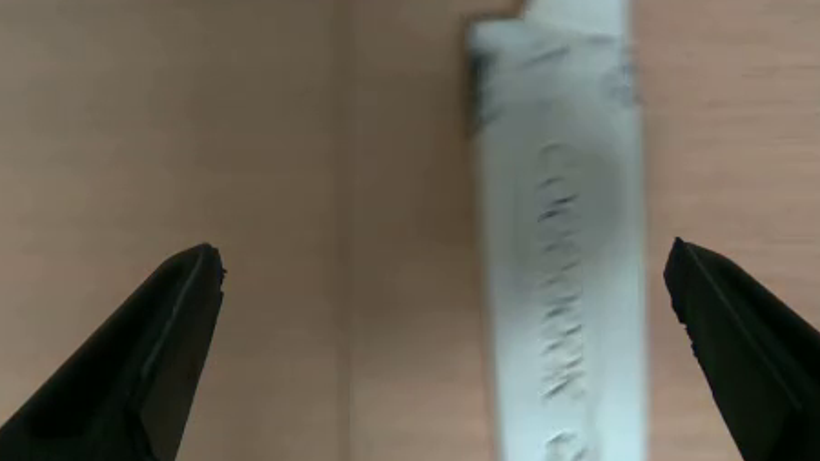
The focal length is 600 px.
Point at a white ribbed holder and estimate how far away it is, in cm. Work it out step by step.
Pixel: (562, 188)
Endpoints: (487, 270), (644, 261)
Size in pixels = √((644 − 487)² + (270 − 261)²) = 157 px
Physical size ≈ 4.9 cm
Depth = focal length × physical size ÷ size in pixels = 600 × 4.9 ÷ 157 = 18.7 cm
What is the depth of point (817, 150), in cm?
18.9
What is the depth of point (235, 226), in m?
0.193
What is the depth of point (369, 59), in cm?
19.4
